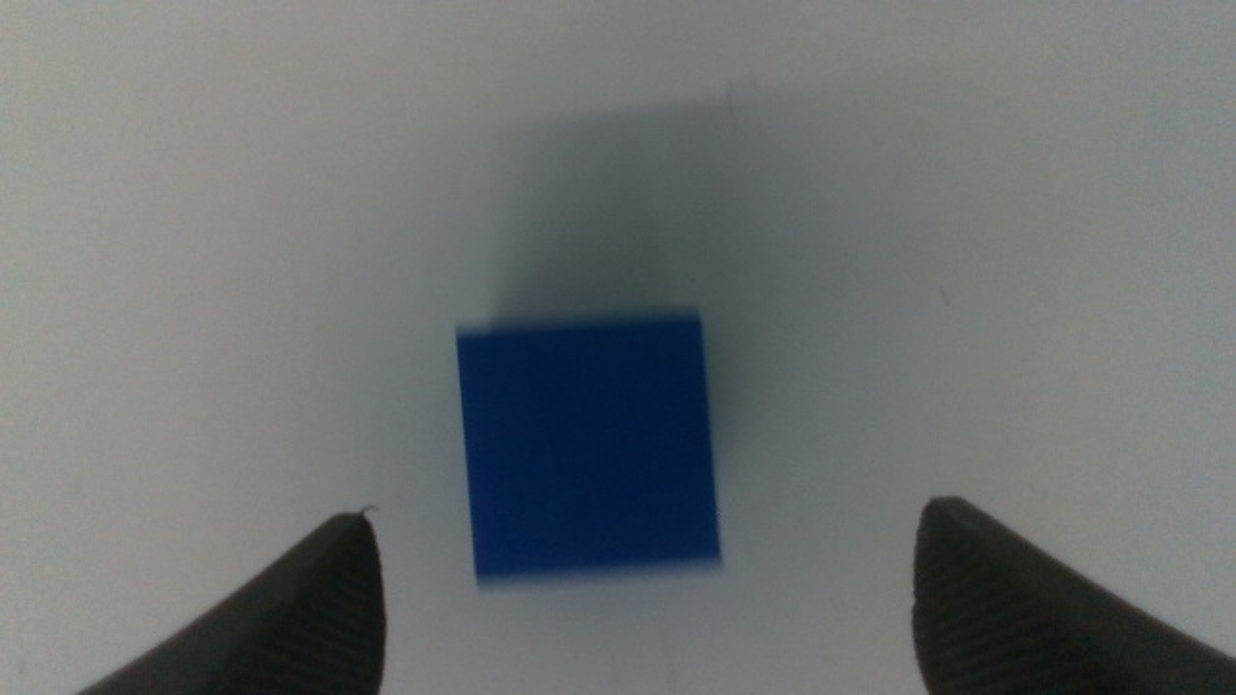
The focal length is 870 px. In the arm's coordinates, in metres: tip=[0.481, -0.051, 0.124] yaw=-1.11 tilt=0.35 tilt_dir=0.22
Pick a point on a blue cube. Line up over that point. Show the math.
Blue cube: pixel (588, 448)
Going straight down, the gripper lands at: (613, 491)
Error right in the picture: about -0.005 m
Error up in the picture: about 0.009 m
Picture right, in the arm's axes = (cos(yaw), sin(yaw)) = (cos(-1.11), sin(-1.11)) = (0.445, -0.896)
Picture up, in the arm's axes = (-sin(yaw), cos(yaw)) = (0.896, 0.445)
Move = error right * picture right + error up * picture up = -0.005 * (0.445, -0.896) + 0.009 * (0.896, 0.445) = (0.006, 0.008) m
Target = tip + move = (0.481, -0.051) + (0.006, 0.008) = (0.487, -0.043) m
Distance to move = sqrt(0.006^2 + 0.008^2) = 0.010 m
Lined up already (within 0.02 m)? 0.010 < 0.02, so yes
